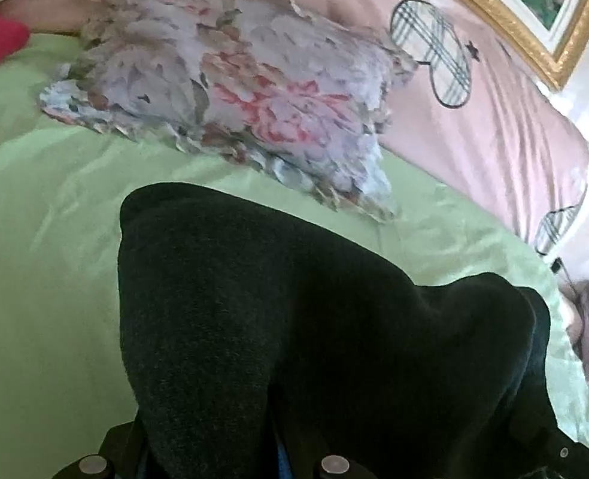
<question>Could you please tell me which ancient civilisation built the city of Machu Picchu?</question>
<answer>Machu Picchu was built by the Inca civilisation.</answer>
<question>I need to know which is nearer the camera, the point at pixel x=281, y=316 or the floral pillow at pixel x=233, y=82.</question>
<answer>point at pixel x=281, y=316</answer>
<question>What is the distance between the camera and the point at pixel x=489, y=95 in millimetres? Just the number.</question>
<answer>613</answer>
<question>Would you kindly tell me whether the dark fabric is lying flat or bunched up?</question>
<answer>The dark fabric is bunched up, with soft folds in it.</answer>
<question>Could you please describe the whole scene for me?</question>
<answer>A dark piece of fabric is held up in front of a pale green cover, with parts of the gripper showing along the bottom edge. Behind it are a ruffled floral pillow and a pink fabric with checked patches. Part of a gold-coloured frame shows in the top right corner.</answer>
